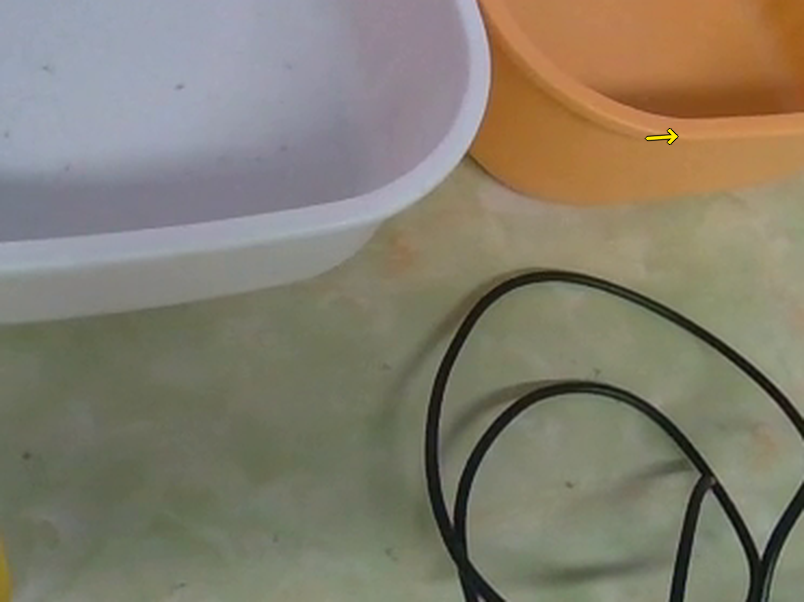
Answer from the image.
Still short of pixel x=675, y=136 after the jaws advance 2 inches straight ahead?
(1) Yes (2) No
1
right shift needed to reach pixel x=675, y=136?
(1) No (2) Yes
2
